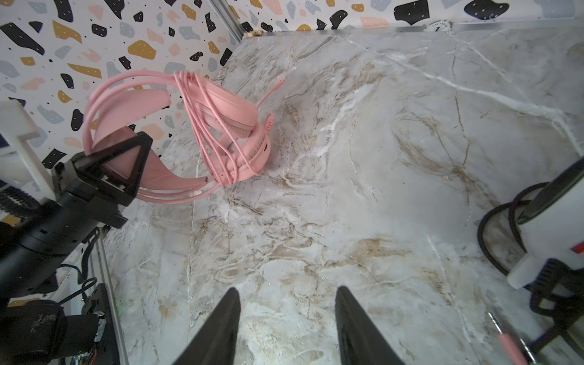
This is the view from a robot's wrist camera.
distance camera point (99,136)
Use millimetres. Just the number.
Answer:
235
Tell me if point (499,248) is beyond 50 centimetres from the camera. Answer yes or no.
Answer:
no
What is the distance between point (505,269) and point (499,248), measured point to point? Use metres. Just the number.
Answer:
0.018
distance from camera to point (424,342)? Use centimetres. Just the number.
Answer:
19.1
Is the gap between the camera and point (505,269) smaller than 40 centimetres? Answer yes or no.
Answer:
yes
